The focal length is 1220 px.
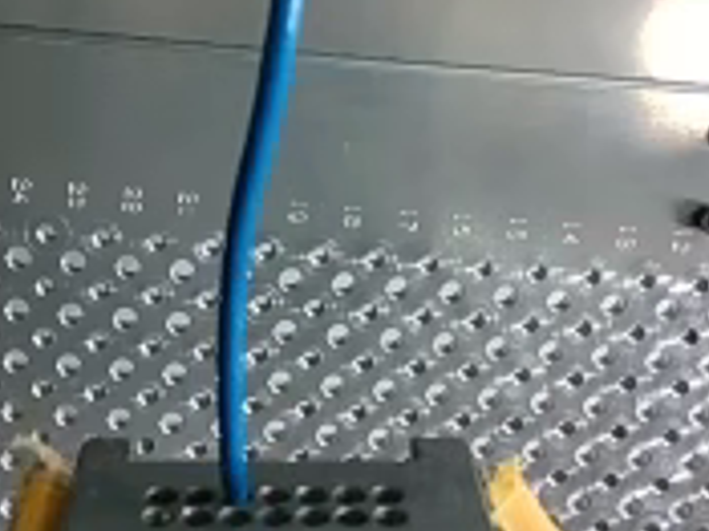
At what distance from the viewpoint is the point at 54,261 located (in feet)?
1.439

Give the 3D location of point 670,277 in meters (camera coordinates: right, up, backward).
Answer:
(0.115, -0.005, -0.460)

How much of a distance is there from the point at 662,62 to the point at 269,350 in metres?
0.172

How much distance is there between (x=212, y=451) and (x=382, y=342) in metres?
0.078

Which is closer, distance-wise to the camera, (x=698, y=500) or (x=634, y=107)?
(x=634, y=107)

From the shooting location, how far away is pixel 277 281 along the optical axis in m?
0.448

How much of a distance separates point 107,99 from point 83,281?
0.220 feet

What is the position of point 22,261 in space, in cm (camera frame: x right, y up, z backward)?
(-12.1, 0.2, -43.9)

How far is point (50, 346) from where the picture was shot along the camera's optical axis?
1.466 feet

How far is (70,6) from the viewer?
417mm

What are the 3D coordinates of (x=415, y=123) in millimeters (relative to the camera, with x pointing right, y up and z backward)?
(21, 50, -437)

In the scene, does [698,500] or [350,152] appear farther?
[698,500]

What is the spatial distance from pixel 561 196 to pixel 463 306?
52 millimetres

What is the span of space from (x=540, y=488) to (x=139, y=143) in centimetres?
20.3

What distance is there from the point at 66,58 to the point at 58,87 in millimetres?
10

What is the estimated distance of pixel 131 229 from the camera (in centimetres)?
43.8

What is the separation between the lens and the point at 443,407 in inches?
18.32

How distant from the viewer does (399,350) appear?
1.503 ft

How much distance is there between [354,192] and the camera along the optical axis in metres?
0.442

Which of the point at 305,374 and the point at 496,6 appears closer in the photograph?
the point at 496,6

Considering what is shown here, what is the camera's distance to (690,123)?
44.6 cm
